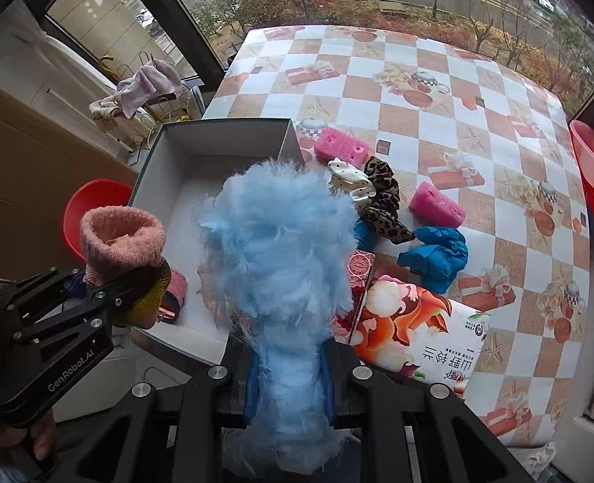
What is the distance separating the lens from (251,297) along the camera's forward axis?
8.6cm

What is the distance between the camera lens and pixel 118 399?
0.807 metres

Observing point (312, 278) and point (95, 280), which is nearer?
point (312, 278)

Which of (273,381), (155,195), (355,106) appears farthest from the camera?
(355,106)

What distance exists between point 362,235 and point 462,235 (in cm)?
13.1

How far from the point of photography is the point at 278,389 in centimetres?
8.1

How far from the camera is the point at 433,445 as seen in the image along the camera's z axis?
0.044 m

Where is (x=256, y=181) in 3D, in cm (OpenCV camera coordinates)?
(-1.4, -2.1, 8.7)

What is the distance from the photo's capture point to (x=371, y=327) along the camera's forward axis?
0.763 ft

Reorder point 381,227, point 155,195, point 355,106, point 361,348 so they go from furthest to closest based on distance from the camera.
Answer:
point 355,106 > point 155,195 > point 381,227 > point 361,348

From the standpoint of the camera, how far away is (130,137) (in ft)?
3.808

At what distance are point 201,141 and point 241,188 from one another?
0.325 metres

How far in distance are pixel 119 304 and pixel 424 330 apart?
10.31 inches

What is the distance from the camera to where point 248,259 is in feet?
0.278

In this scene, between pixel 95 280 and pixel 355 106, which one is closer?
pixel 95 280

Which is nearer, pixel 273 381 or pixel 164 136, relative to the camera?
pixel 273 381

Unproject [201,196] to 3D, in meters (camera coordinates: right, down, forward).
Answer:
(-0.153, -0.073, 0.383)

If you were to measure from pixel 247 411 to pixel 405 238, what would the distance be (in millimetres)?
243

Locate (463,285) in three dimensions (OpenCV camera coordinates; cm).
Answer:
(21.9, 5.4, 27.9)

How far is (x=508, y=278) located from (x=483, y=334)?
0.401 ft

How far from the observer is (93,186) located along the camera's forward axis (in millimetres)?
589

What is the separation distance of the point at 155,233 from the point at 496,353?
16.29 inches

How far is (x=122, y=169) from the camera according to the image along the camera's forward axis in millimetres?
825
